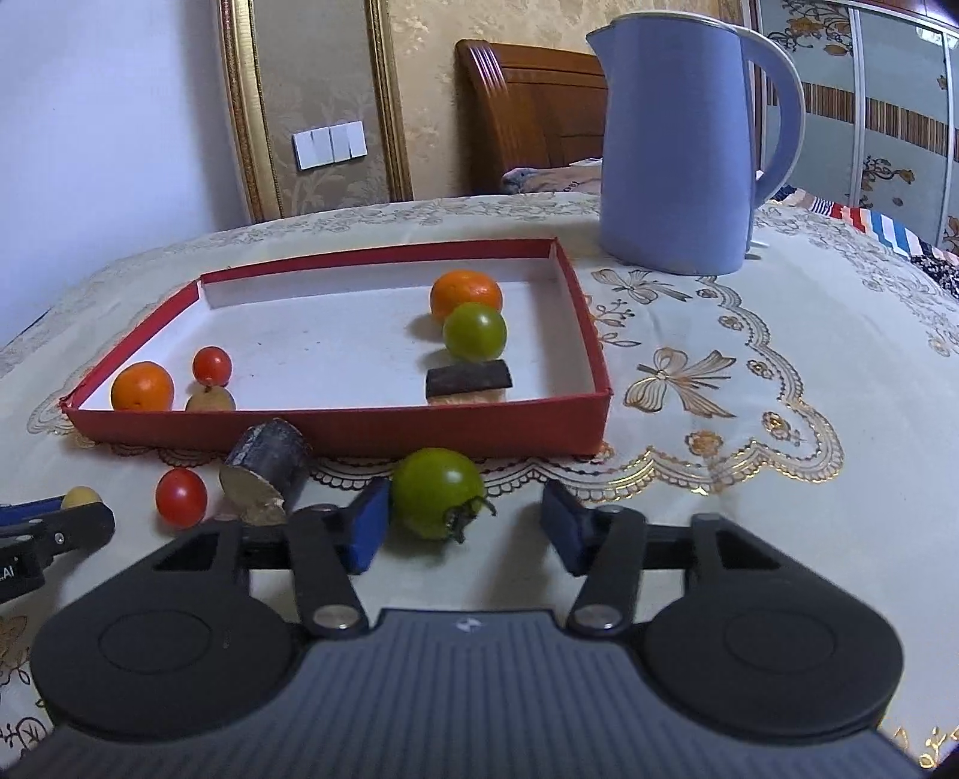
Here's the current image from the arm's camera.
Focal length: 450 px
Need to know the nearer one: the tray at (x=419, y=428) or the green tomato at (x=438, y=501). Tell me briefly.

The green tomato, it seems.

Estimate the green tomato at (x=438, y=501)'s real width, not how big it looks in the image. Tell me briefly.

Roughly 3.4 cm.

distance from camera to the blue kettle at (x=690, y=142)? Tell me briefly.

Approximately 29.2 cm.

